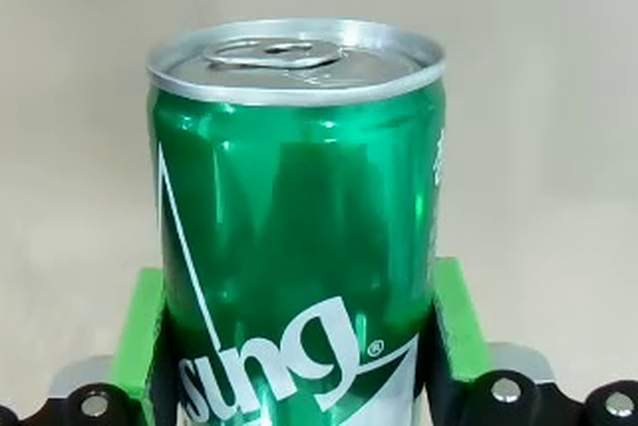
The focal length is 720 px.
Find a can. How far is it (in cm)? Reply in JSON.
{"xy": [297, 130], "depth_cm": 10.5}
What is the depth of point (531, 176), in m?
0.297
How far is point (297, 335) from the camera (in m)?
0.113
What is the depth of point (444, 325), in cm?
12.4
